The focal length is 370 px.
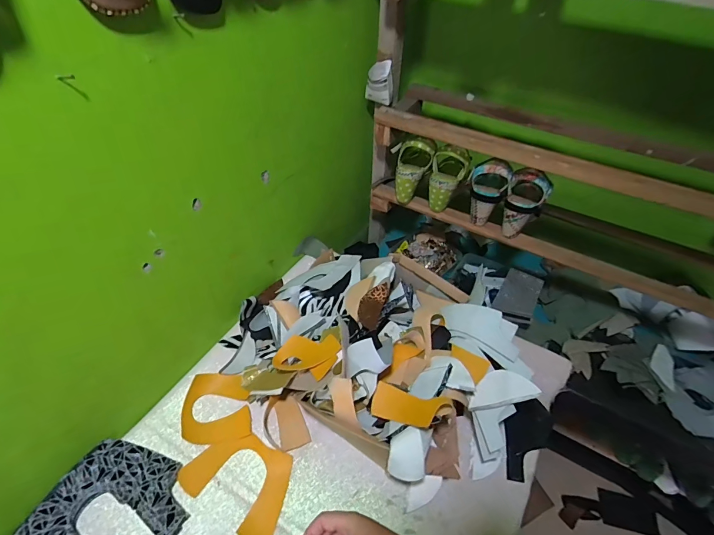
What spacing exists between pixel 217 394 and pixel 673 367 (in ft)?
3.36

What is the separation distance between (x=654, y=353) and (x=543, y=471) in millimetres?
628

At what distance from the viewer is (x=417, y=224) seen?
1232 millimetres

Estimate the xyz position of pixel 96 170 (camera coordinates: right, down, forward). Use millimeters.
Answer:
(-295, -110, 417)

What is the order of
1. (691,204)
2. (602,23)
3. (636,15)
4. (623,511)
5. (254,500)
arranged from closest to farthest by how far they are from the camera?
(254,500), (691,204), (636,15), (602,23), (623,511)

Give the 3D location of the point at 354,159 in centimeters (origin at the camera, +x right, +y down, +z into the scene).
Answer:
(-0.7, -28.1, 95.3)

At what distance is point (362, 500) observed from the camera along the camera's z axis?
570mm

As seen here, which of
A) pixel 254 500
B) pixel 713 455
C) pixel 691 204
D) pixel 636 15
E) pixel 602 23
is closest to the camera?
pixel 254 500

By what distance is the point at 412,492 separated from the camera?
0.57 m

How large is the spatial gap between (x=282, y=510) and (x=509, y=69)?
1126mm

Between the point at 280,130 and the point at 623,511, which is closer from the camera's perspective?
the point at 280,130

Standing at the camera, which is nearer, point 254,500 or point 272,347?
point 254,500

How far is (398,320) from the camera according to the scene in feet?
2.30

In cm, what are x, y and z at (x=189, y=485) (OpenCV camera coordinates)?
(-26.0, 33.9, 57.0)

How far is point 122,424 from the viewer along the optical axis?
60.4 cm

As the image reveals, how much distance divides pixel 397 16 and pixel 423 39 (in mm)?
301

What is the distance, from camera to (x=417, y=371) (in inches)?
23.52

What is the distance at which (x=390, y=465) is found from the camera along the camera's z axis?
0.52 meters

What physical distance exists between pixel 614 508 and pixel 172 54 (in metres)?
1.72

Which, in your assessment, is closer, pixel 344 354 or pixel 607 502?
pixel 344 354

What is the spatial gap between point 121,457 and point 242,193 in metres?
0.46

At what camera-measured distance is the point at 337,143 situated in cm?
85.9

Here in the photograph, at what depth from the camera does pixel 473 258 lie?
1050 mm
